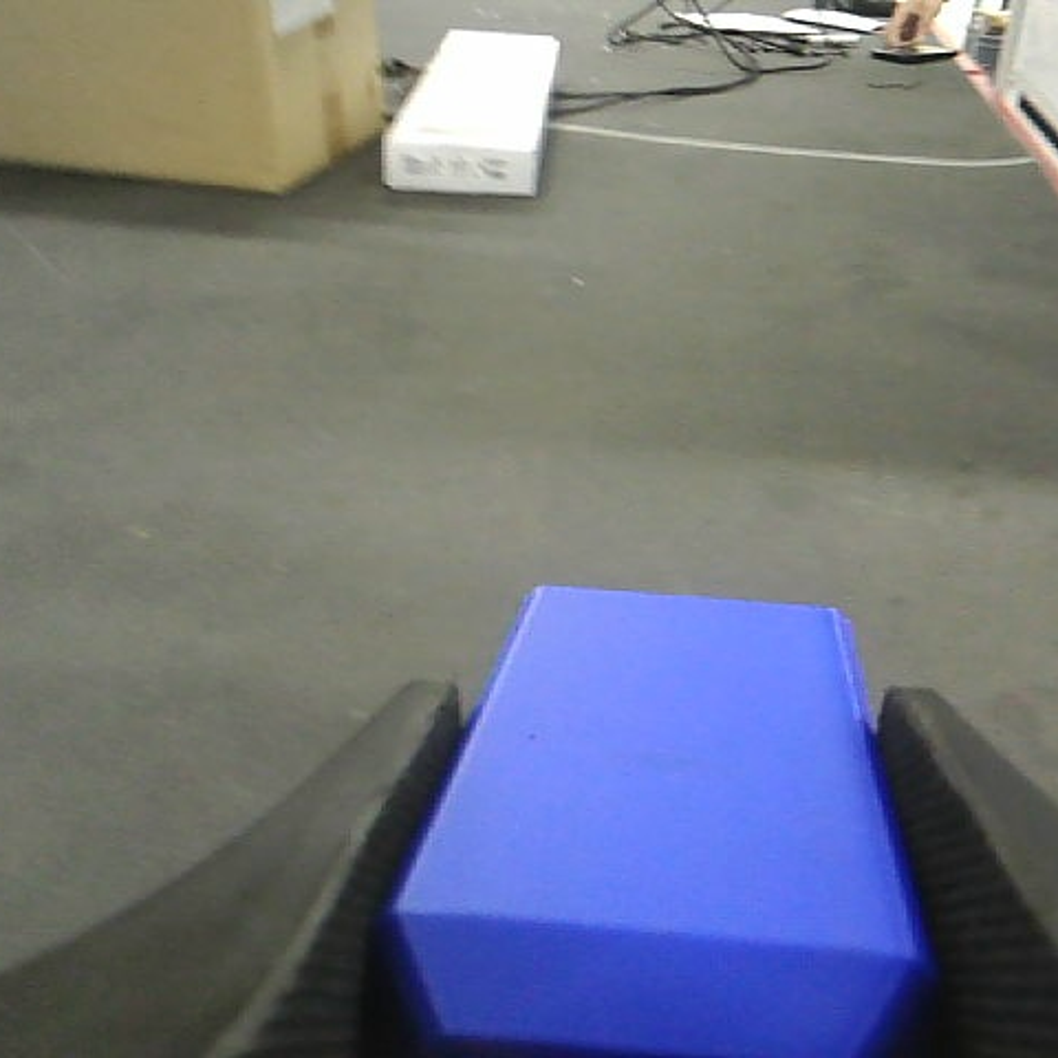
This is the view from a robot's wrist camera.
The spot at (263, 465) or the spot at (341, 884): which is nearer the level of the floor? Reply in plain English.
The spot at (263, 465) is lower.

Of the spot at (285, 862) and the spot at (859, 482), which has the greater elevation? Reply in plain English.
The spot at (285, 862) is higher.

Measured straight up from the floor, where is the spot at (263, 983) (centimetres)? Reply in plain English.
Its height is 26.2 centimeters.

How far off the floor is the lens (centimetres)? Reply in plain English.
It's 32.6 centimeters up.

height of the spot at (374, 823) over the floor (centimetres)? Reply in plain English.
Its height is 25.3 centimeters.

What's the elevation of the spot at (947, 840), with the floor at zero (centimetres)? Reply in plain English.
It's 25.1 centimeters up.

